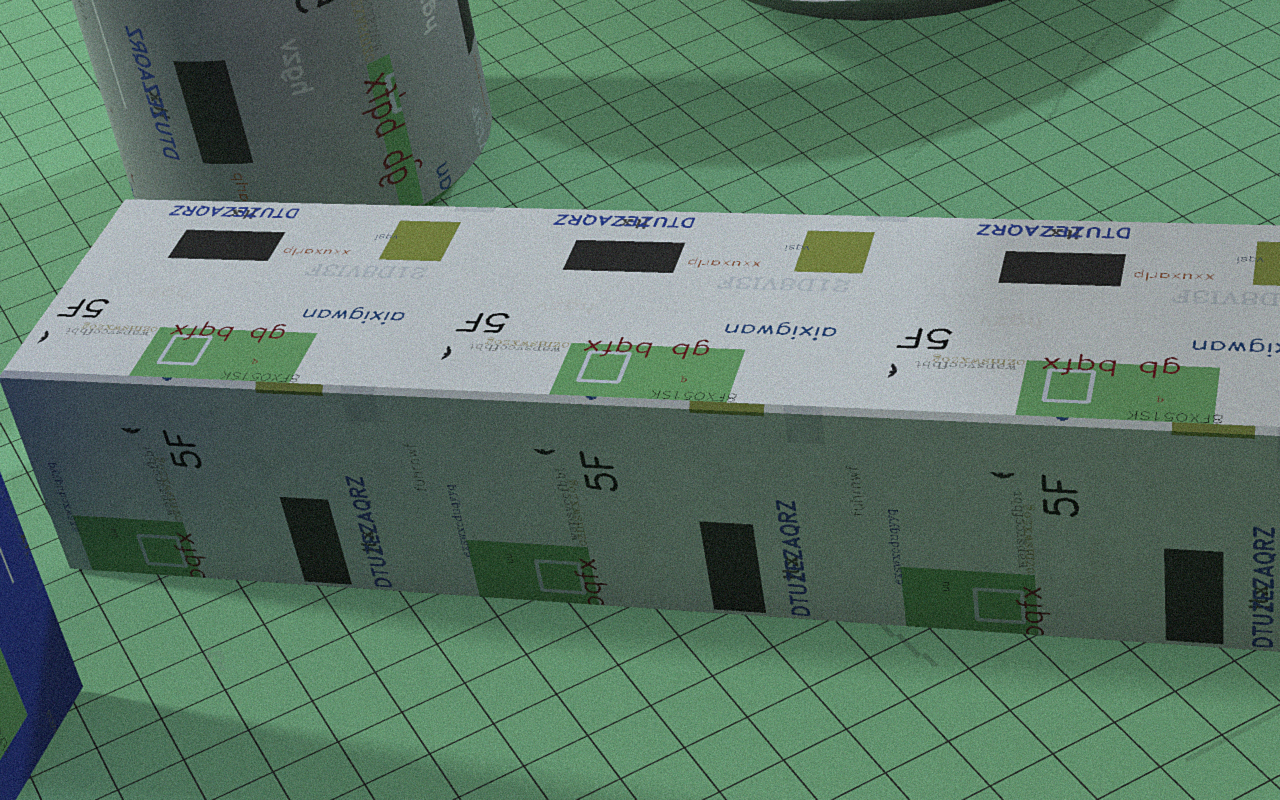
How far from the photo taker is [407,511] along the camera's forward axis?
1.169 feet

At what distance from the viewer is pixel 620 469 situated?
0.341m

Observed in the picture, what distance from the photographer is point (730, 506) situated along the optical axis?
13.39 inches

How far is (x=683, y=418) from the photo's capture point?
332mm

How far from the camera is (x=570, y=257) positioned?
362mm

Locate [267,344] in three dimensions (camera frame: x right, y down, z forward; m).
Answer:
(-0.053, -0.008, 0.355)

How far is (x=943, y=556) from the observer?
1.103ft

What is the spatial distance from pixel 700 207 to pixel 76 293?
0.116 m

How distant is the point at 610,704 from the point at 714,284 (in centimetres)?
6.0

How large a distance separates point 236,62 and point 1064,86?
0.149 meters

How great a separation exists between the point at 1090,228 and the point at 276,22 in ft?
0.464

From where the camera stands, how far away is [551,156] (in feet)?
1.504

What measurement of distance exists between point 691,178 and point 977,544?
5.19 inches

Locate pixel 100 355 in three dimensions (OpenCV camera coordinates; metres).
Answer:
(-0.078, -0.006, 0.359)

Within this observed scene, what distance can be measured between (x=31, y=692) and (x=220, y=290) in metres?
0.065

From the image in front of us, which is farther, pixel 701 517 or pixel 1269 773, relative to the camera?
pixel 701 517

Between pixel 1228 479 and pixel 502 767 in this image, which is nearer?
pixel 1228 479

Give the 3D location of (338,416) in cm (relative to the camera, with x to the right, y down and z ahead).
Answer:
(-4.2, 0.2, 34.8)

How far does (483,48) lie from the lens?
0.494m

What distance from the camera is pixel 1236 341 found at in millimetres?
325
